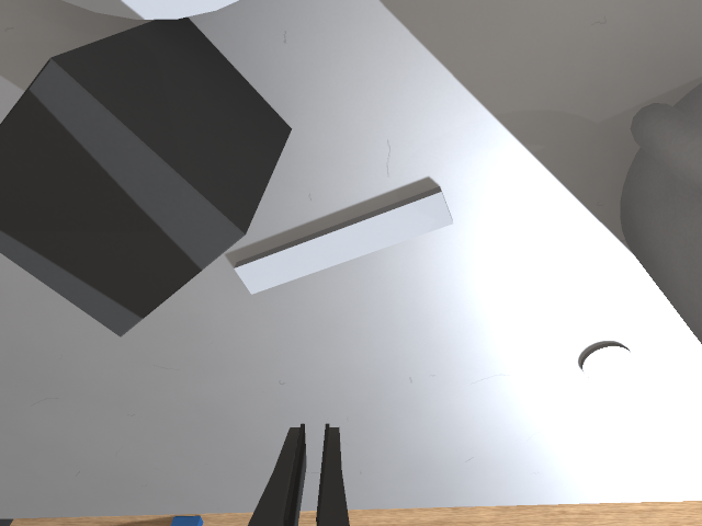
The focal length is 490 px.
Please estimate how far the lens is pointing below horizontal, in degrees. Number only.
57

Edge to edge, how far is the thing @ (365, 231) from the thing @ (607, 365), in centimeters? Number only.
8

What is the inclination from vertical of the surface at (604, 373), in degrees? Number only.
90

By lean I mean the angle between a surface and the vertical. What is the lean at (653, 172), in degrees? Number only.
2

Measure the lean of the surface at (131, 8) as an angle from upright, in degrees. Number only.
90

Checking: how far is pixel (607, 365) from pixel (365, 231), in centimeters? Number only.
12

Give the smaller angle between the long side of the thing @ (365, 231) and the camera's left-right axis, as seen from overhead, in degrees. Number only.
24

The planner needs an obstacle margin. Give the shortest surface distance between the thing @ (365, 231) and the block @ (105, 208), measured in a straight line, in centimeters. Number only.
2

